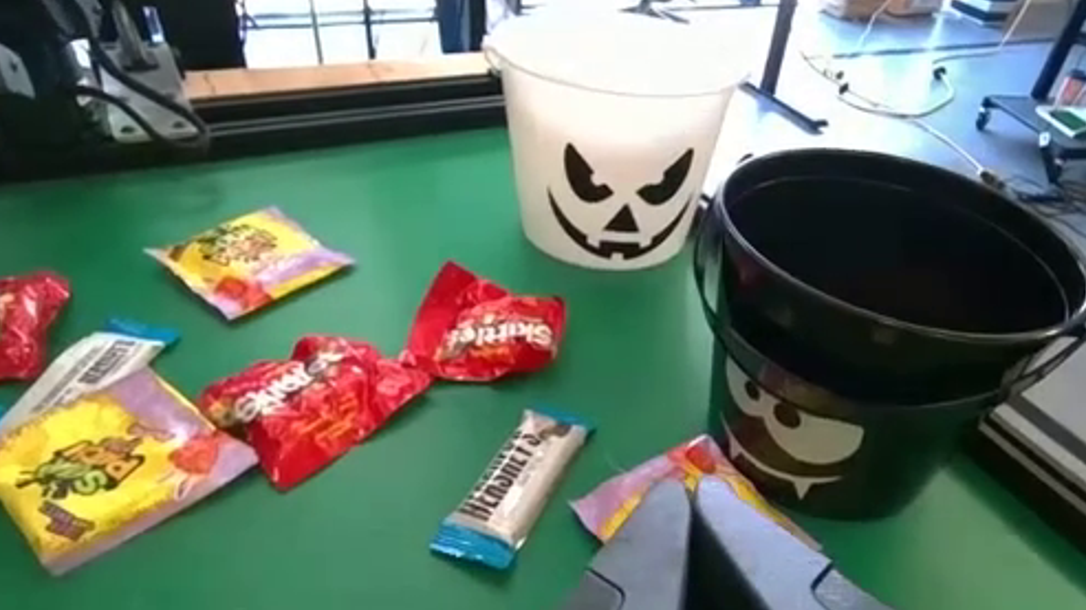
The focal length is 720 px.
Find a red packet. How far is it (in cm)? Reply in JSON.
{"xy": [485, 338], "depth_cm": 36.4}
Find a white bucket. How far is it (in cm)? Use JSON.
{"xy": [598, 190], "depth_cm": 40.6}
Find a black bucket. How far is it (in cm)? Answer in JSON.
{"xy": [902, 278], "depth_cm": 35.6}
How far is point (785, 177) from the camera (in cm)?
33.3
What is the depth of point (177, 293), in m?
0.383
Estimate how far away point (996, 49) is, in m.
4.435
